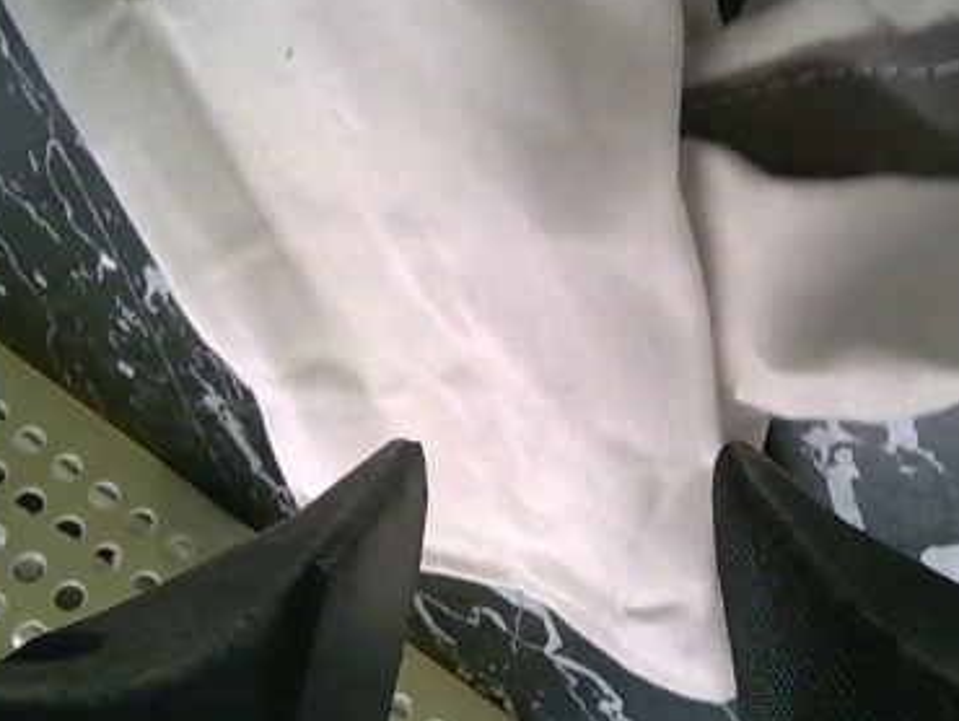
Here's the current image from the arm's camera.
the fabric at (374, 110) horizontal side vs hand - Left.
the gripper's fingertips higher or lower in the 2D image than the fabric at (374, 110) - Lower.
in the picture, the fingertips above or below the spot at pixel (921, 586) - Above.
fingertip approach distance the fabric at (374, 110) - 0.06 meters.
